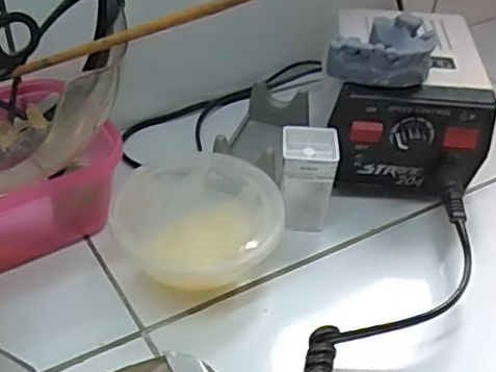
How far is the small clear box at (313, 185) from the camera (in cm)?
40.0
